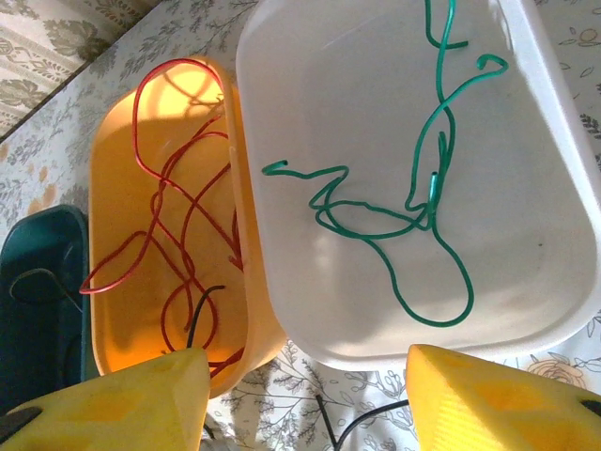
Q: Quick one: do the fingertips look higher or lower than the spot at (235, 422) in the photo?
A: Higher
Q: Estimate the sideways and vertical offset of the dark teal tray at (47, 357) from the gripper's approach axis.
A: 281 millimetres to the left, 229 millimetres down
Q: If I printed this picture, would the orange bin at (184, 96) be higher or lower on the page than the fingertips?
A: Higher
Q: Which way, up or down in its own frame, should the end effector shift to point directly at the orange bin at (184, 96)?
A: Up
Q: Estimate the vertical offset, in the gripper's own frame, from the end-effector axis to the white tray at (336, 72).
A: 59 millimetres up
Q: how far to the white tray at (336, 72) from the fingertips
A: 242 millimetres
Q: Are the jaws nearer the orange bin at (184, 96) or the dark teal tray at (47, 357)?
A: The orange bin
